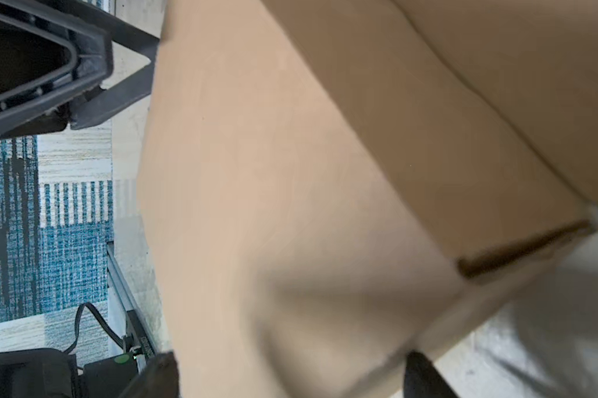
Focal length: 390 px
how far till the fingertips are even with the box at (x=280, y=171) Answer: 2.2cm from the fingertips.
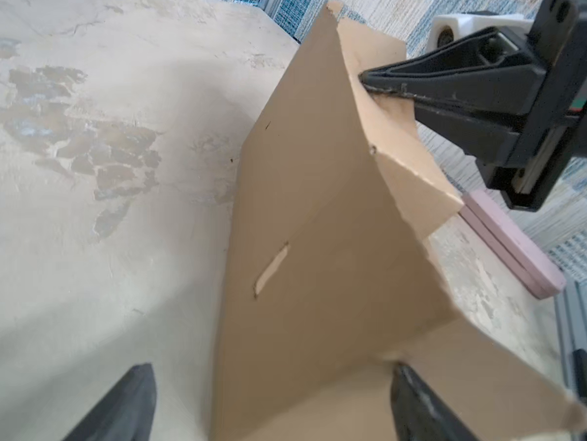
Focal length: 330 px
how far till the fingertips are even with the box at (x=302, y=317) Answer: 3.4cm from the fingertips.
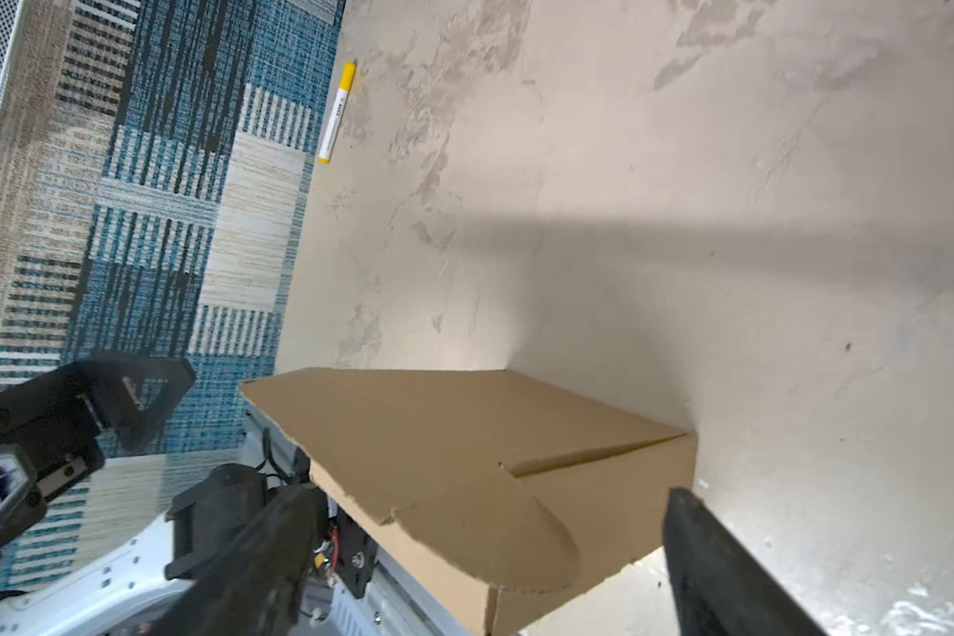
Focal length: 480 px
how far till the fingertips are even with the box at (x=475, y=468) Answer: 6.3cm from the fingertips.
